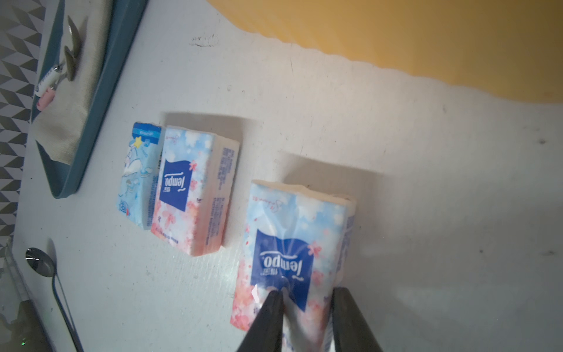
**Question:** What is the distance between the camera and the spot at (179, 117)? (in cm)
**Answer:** 17.4 cm.

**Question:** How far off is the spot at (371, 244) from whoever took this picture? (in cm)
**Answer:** 10.1 cm.

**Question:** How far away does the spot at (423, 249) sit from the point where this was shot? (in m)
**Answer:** 0.091 m.

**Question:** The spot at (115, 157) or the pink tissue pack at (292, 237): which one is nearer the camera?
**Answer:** The pink tissue pack at (292, 237).

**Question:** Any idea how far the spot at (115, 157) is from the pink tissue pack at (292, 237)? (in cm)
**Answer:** 25.1 cm.

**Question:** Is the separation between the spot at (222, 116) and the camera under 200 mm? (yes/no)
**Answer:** Yes.

